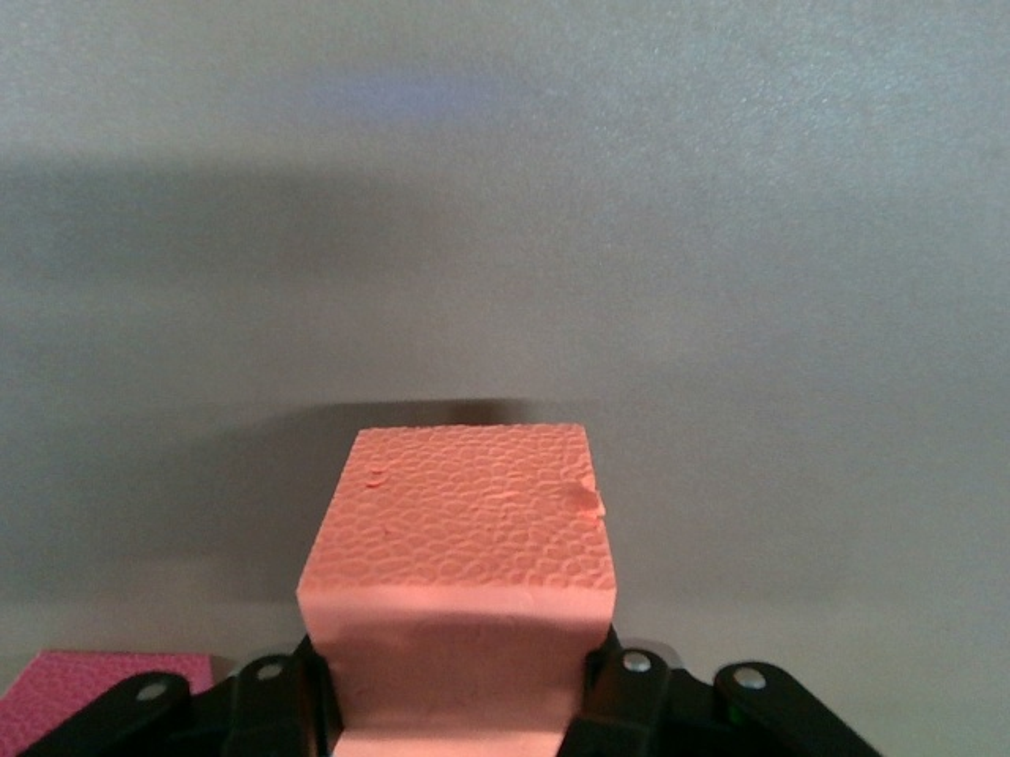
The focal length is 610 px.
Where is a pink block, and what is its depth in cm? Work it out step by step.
Pixel: (458, 587)
Edge pixels: (298, 593), (614, 585)
Span in pixels = √((614 − 298)² + (593 − 585)²) = 316 px
Physical span ≈ 5.8 cm
Distance = focal length × physical span ÷ span in pixels = 610 × 5.8 ÷ 316 = 11.2 cm
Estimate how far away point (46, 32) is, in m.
0.15
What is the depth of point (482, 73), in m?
0.16
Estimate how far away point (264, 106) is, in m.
0.16
